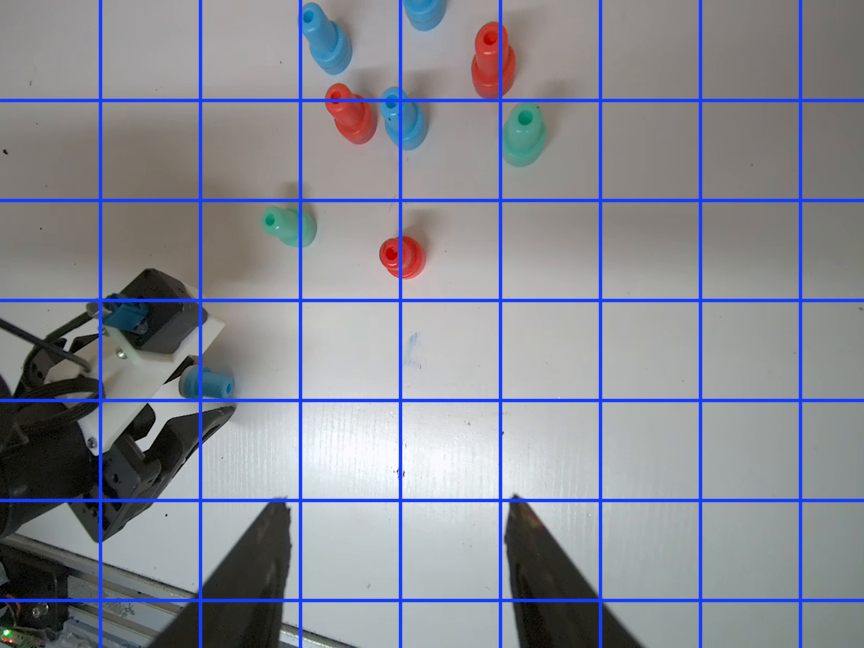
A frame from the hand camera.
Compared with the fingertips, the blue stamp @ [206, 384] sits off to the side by 147 mm left.
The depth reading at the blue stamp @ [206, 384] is 279 mm.
